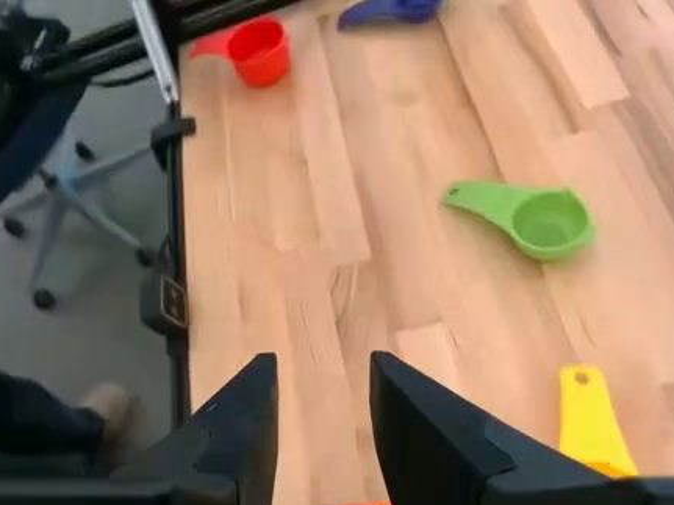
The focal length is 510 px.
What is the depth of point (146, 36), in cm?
64.7
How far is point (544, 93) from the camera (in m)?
0.511
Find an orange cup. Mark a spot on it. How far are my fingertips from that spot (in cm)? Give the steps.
Where the fingertips would meet: pixel (327, 372), depth ≈ 10.9 cm
Orange cup: pixel (250, 44), depth ≈ 63.6 cm
Forward = object depth - fingertip depth = 63.6 - 10.9 = 52.7 cm
Right of the fingertips ≈ -4.5 cm
Down from the fingertips ≈ -32.3 cm
Total distance = √(forward² + right² + down²) = √(52.7² + (-4.5)² + (-32.3)²) = 62.0 cm
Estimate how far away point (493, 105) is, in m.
0.523
